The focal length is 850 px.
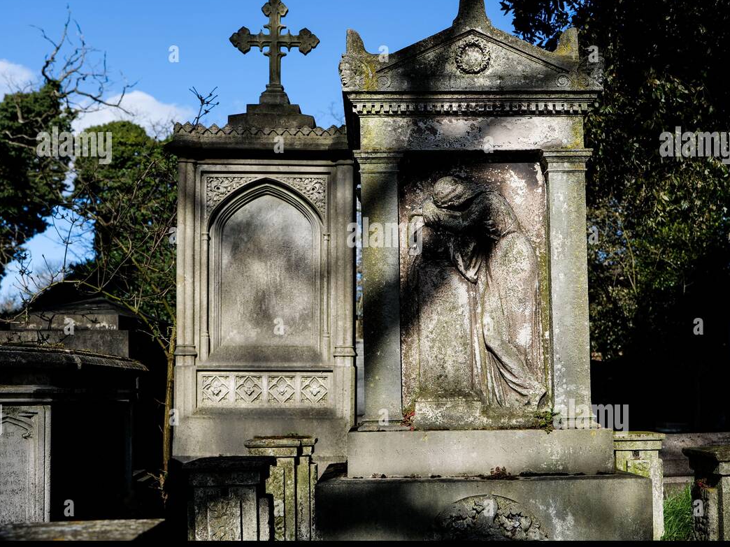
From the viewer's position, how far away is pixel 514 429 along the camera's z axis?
6.10m

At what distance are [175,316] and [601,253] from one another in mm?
12322

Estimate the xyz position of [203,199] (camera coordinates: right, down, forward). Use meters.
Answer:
(-1.91, -0.87, 10.07)

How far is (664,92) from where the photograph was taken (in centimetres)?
1049

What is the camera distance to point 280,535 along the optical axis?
7.19 metres

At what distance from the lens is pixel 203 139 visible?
9960mm

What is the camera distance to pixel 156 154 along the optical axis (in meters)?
17.7

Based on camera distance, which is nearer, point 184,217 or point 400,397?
point 400,397

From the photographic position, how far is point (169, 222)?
476 inches

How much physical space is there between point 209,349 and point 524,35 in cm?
632

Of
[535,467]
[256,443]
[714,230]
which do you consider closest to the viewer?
[535,467]

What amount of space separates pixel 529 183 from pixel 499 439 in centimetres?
199

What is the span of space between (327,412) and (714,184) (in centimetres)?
695

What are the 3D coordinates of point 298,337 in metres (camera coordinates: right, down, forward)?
(-0.78, 0.75, 9.99)

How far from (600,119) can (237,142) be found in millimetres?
4675

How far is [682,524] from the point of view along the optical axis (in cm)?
796

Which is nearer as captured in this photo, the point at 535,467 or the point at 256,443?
the point at 535,467

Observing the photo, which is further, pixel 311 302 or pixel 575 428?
pixel 311 302

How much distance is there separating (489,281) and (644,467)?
247 cm

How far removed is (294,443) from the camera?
24.5 ft

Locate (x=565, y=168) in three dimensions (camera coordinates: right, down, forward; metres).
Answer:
(1.50, -0.79, 6.35)

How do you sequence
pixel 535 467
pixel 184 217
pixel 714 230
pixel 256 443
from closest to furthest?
pixel 535 467 < pixel 256 443 < pixel 184 217 < pixel 714 230

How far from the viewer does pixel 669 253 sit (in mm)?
17776
